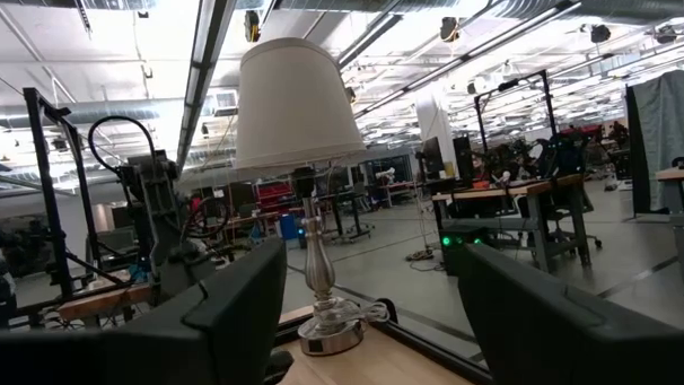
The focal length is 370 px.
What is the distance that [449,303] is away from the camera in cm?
311.5

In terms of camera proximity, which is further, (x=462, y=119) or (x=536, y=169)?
(x=462, y=119)

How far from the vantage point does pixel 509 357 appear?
8.0 cm

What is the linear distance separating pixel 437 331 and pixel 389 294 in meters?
1.02

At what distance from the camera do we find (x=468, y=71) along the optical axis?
5.41 metres

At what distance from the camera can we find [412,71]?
5521mm

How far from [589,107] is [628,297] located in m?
3.88

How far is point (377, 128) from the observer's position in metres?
5.97

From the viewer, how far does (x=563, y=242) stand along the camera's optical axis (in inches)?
131.73

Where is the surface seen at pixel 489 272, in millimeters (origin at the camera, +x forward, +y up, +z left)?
(86, -19, -35)

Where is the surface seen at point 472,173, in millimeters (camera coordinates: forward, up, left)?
(4003, 210, -1423)

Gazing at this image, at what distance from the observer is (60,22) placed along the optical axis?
324.7 cm

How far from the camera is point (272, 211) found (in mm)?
6449

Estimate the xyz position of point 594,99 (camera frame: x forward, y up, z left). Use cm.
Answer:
(539.2, 137.0, -373.4)

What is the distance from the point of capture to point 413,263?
4.51 m

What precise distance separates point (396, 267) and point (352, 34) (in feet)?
9.52

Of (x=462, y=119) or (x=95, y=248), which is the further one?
(x=462, y=119)

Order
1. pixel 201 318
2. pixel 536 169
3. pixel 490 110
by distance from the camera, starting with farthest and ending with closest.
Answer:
pixel 490 110
pixel 536 169
pixel 201 318

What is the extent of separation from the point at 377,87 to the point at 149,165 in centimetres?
537.4

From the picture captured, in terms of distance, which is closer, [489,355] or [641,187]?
[489,355]

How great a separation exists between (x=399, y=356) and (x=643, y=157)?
4.85 metres

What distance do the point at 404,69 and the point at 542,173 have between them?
2.77m

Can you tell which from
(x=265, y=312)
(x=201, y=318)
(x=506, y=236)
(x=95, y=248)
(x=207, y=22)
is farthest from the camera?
(x=506, y=236)
